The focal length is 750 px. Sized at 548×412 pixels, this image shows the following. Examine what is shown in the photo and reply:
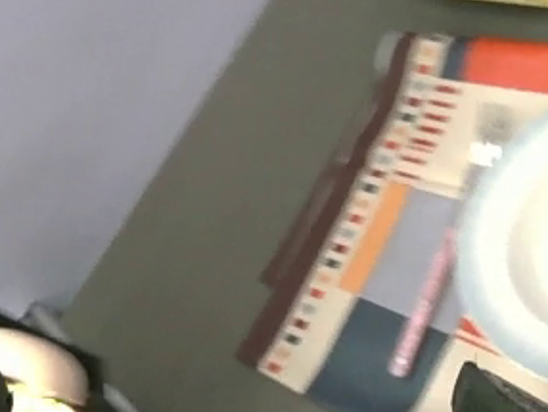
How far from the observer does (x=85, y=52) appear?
2.586 ft

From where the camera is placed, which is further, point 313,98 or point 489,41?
point 313,98

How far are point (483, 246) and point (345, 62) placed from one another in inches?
11.16

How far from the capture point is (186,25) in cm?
84.9

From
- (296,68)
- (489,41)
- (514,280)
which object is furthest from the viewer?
(296,68)

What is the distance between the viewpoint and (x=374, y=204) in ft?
2.048

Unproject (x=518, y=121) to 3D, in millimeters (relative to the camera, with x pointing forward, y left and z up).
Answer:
(569, -180, 61)

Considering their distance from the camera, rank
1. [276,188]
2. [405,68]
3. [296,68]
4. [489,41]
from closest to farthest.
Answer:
[489,41] → [405,68] → [276,188] → [296,68]

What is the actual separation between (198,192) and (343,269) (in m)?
0.216

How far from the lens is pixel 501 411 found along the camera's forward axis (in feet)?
0.398

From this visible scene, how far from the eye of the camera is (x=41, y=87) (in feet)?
2.525

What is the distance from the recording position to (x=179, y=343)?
27.01 inches

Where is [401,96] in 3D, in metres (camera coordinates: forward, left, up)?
(0.657, -0.108, 0.092)

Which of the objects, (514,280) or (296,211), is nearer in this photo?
(514,280)

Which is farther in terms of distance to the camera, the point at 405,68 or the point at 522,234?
the point at 405,68

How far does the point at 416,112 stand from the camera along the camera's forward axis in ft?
2.102

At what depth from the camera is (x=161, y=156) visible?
0.876 metres

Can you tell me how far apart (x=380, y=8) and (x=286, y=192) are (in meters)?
0.198

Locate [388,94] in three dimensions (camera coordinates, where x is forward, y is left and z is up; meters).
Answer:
(0.668, -0.099, 0.095)

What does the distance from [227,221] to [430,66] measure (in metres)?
0.232

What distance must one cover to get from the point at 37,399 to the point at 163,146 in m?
0.654

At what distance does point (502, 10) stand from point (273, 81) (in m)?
0.238

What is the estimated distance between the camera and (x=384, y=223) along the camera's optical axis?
1.995 ft
